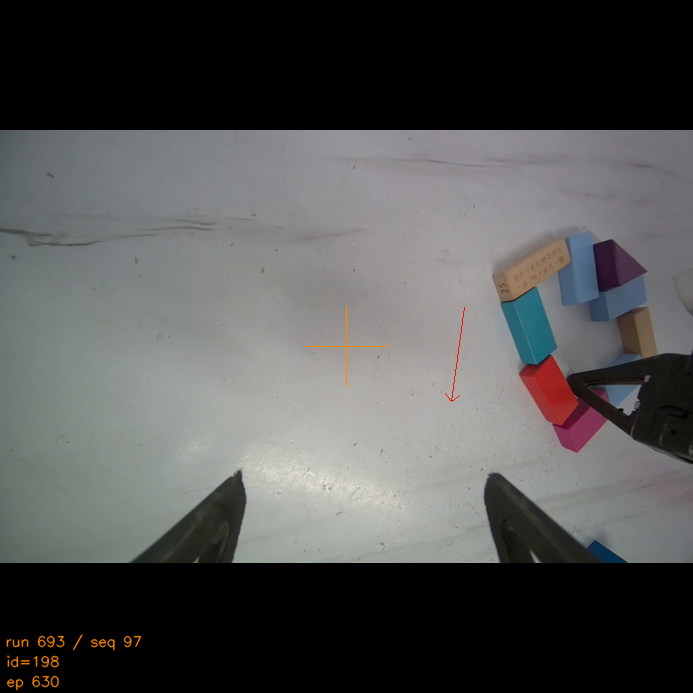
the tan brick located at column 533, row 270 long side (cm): 7.7
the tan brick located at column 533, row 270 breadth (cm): 2.6
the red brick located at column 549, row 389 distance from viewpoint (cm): 22.3
